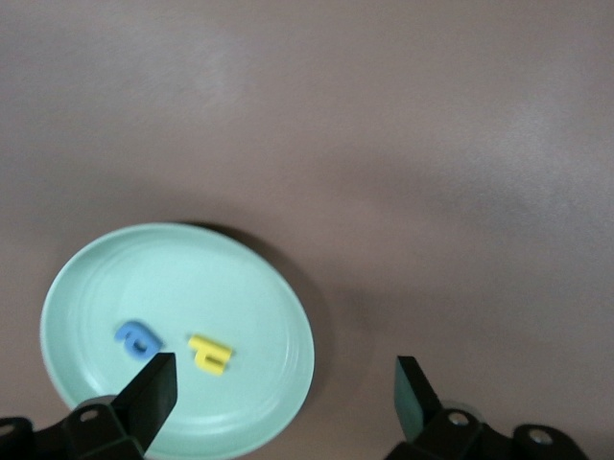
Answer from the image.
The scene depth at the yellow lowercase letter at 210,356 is 30 cm.
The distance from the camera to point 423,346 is 30 cm.
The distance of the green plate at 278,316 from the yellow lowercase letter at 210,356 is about 7 cm.
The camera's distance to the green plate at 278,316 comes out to 28 cm.
